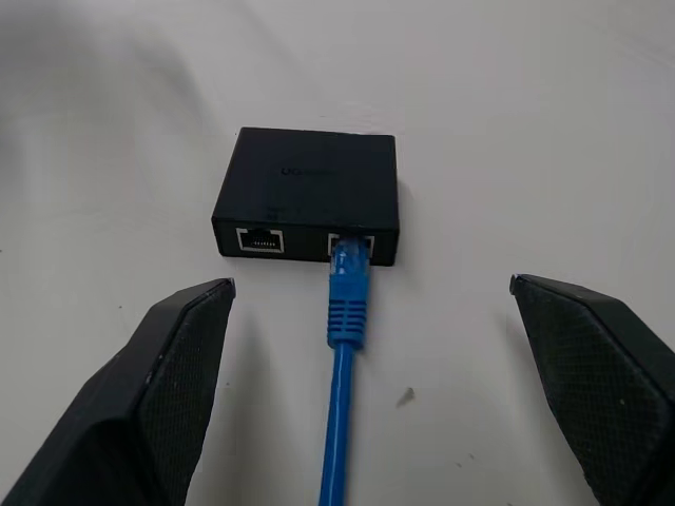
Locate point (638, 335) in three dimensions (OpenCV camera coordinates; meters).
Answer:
(0.049, 0.013, 0.066)

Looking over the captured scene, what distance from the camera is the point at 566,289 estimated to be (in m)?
0.084

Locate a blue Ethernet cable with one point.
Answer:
[345,315]

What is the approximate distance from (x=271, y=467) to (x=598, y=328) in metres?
0.075

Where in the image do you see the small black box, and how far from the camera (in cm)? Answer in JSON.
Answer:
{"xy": [309, 194], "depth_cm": 12.9}

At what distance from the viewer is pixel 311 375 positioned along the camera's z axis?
0.112 m

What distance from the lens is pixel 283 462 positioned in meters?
0.098

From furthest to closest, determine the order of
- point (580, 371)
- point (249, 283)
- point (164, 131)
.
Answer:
1. point (164, 131)
2. point (249, 283)
3. point (580, 371)

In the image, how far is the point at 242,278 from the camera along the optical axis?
130mm

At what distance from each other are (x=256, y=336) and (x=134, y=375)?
5.8 cm

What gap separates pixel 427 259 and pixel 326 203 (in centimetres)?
3.9

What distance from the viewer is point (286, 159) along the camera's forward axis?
139 millimetres

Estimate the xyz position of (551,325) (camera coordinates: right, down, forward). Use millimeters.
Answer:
(44, 15, 84)

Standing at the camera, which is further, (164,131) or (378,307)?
(164,131)

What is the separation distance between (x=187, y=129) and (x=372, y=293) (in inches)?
4.21

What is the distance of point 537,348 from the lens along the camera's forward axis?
9.1 centimetres

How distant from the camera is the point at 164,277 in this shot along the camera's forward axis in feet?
0.422

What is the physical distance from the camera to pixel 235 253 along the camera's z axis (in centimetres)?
13.3

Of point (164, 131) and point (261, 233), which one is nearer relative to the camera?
point (261, 233)
